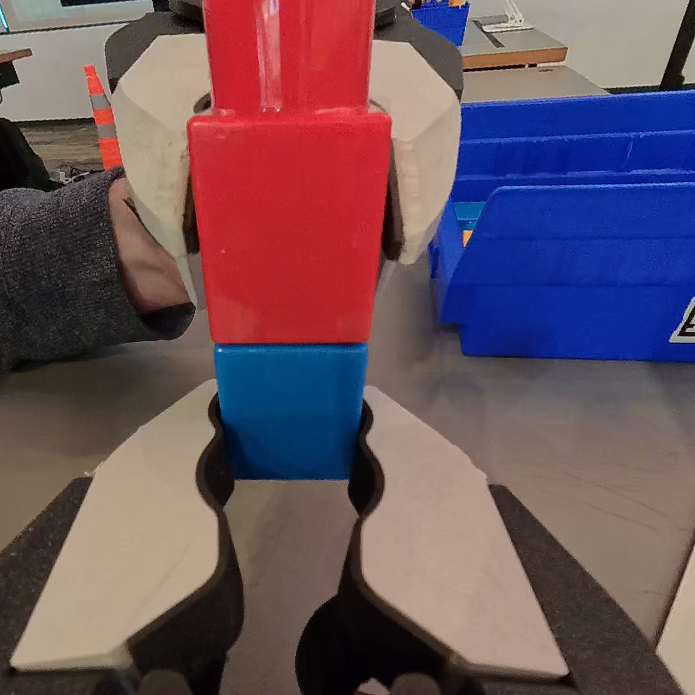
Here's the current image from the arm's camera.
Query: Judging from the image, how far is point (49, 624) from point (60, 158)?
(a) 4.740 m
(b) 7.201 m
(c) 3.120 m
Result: (a)
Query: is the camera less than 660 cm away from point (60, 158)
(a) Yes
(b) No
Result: (a)
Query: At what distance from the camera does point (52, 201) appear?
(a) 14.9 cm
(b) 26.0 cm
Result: (b)
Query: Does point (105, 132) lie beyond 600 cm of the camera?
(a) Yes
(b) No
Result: (b)
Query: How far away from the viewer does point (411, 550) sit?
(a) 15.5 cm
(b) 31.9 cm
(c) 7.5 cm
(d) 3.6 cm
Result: (c)
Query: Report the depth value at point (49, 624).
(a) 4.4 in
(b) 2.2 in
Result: (b)
